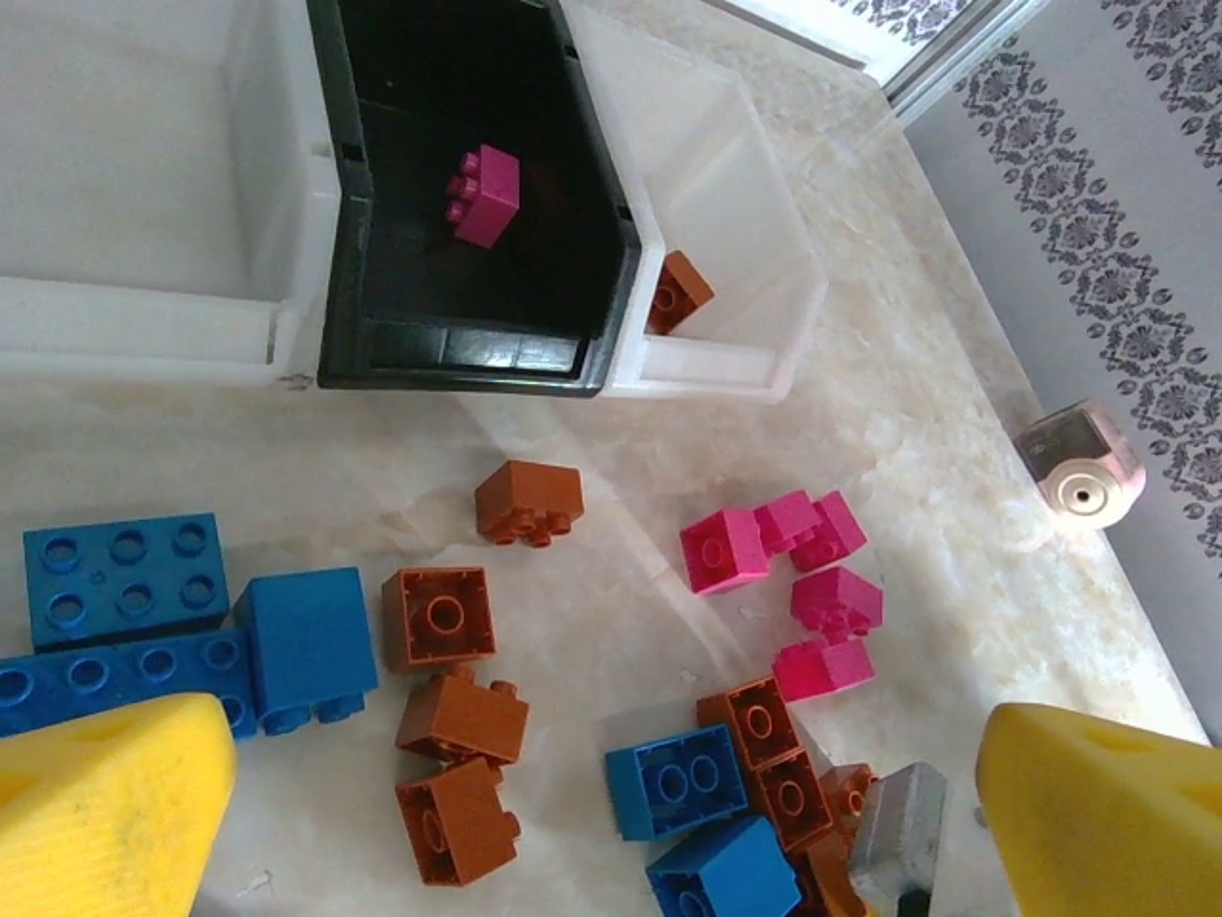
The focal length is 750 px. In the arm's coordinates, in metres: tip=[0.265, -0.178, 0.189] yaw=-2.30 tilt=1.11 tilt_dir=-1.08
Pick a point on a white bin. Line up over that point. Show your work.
White bin: pixel (172, 182)
Where the gripper would land: (267, 836)
Error right in the picture ≈ -0.087 m
Error up in the picture ≈ 0.220 m
Picture right, in the arm's axes = (cos(yaw), sin(yaw)) = (cos(-2.30), sin(-2.30)) = (-0.666, -0.746)
Picture up, in the arm's axes = (-sin(yaw), cos(yaw)) = (0.746, -0.666)
Move = error right · picture right + error up · picture up = -0.087 · (-0.666, -0.746) + 0.220 · (0.746, -0.666) = (0.222, -0.082) m
Target = tip + move = (0.265, -0.178) + (0.222, -0.082) = (0.487, -0.260) m
Length of the move = √(0.222² + (-0.082)²) = 0.237 m
Lined up before moving (within 0.02 m)? 0.237 ≥ 0.02, so no
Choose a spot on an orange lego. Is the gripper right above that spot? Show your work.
Orange lego: pixel (527, 501)
Where the gripper would land: (267, 836)
Error right in the picture ≈ 0.060 m
Error up in the picture ≈ 0.114 m
Picture right, in the arm's axes = (cos(yaw), sin(yaw)) = (cos(-2.30), sin(-2.30)) = (-0.666, -0.746)
Picture up, in the arm's axes = (-sin(yaw), cos(yaw)) = (0.746, -0.666)
Move = error right · picture right + error up · picture up = 0.060 · (-0.666, -0.746) + 0.114 · (0.746, -0.666) = (0.045, -0.121) m
Target = tip + move = (0.265, -0.178) + (0.045, -0.121) = (0.310, -0.299) m
Length of the move = √(0.045² + (-0.121)²) = 0.129 m
Lined up (within 0.02 m)? 0.129 ≥ 0.02, so no
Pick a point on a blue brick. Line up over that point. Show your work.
Blue brick: pixel (673, 784)
Where the gripper would land: (267, 836)
Error right in the picture ≈ 0.137 m
Error up in the picture ≈ 0.024 m
Picture right, in the arm's axes = (cos(yaw), sin(yaw)) = (cos(-2.30), sin(-2.30)) = (-0.666, -0.746)
Picture up, in the arm's axes = (-sin(yaw), cos(yaw)) = (0.746, -0.666)
Move = error right · picture right + error up · picture up = 0.137 · (-0.666, -0.746) + 0.024 · (0.746, -0.666) = (-0.073, -0.118) m
Target = tip + move = (0.265, -0.178) + (-0.073, -0.118) = (0.192, -0.296) m
Length of the move = √((-0.073)² + (-0.118)²) = 0.139 m
Lined up before moving (within 0.02 m)? 0.139 ≥ 0.02, so no
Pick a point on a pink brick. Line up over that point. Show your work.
Pink brick: pixel (722, 549)
Where the gripper would land: (267, 836)
Error right in the picture ≈ 0.161 m
Error up in the picture ≈ 0.122 m
Picture right, in the arm's axes = (cos(yaw), sin(yaw)) = (cos(-2.30), sin(-2.30)) = (-0.666, -0.746)
Picture up, in the arm's axes = (-sin(yaw), cos(yaw)) = (0.746, -0.666)
Move = error right · picture right + error up · picture up = 0.161 · (-0.666, -0.746) + 0.122 · (0.746, -0.666) = (-0.016, -0.201) m
Target = tip + move = (0.265, -0.178) + (-0.016, -0.201) = (0.249, -0.379) m
Length of the move = √((-0.016)² + (-0.201)²) = 0.202 m
Lined up before moving (within 0.02 m)? 0.202 ≥ 0.02, so no
